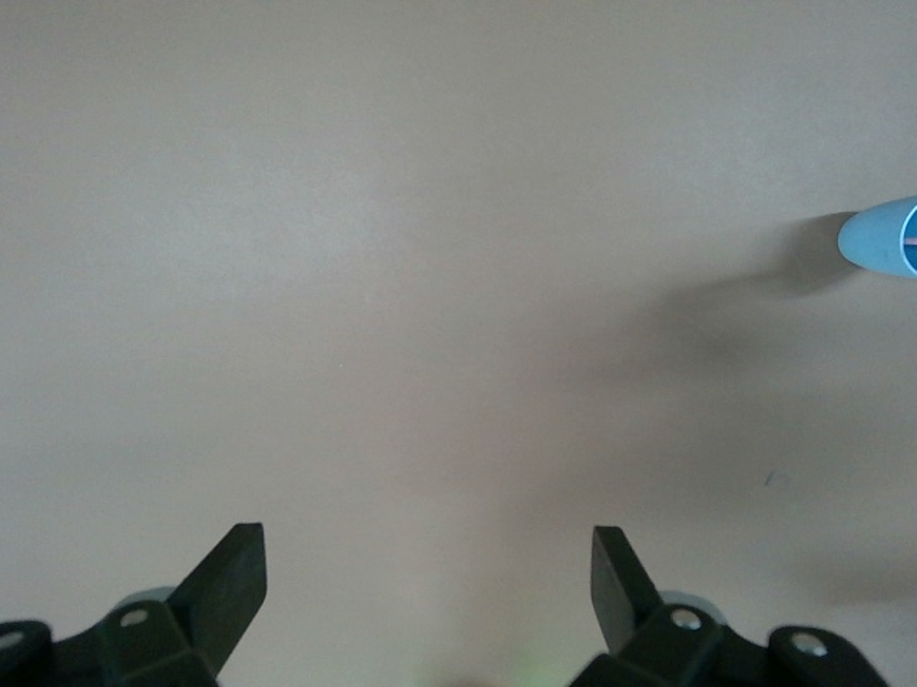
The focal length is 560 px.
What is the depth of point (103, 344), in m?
0.606
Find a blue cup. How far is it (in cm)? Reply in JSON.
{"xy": [877, 239], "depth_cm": 51.3}
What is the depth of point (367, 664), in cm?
67.5
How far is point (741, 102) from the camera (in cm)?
55.1
